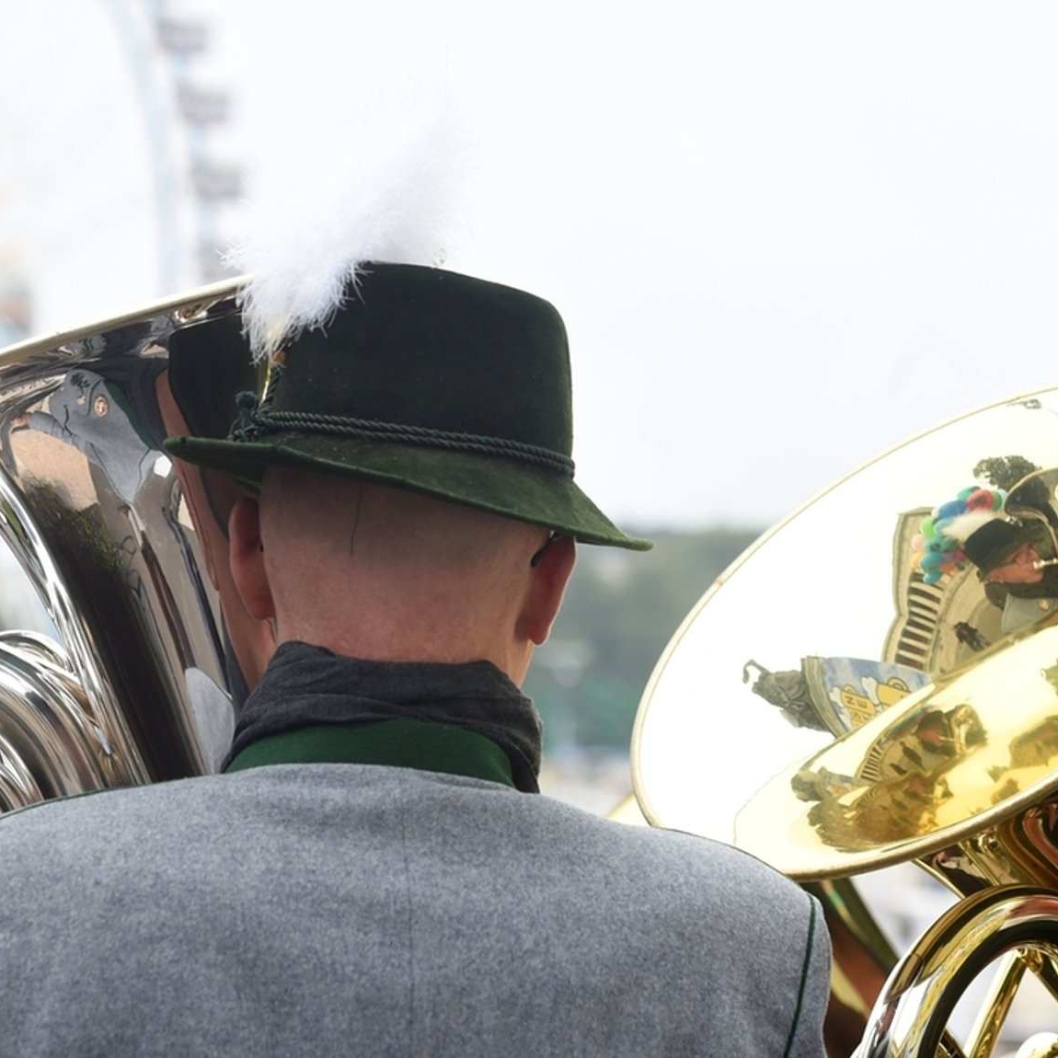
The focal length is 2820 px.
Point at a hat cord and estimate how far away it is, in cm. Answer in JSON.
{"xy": [388, 430], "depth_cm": 144.8}
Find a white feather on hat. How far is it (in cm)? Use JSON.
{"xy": [349, 215], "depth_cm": 149.2}
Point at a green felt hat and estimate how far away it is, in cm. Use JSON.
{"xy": [424, 399], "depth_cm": 146.9}
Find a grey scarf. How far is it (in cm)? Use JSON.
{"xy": [390, 697], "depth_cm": 141.4}
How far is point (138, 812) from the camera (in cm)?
139.0
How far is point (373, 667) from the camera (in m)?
1.411
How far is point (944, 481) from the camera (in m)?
2.026
